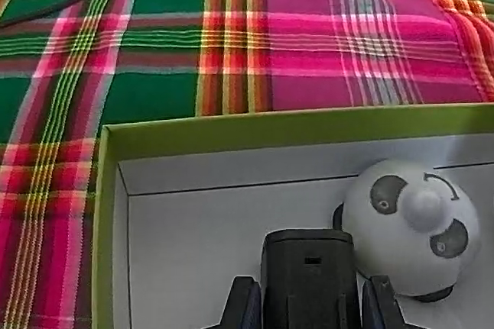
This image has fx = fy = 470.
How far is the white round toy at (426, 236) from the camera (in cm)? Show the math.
Real size ≈ 4.3 cm
Opposite edges: (346, 193), (470, 261)
Size in the image = √((470 - 346)² + (261 - 193)²) = 141 px
Distance = focal length · real size / size in the image = 470 · 4.3 / 141 = 14.3 cm
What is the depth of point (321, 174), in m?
0.159
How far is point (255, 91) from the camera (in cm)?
18.5
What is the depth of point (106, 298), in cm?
10.3
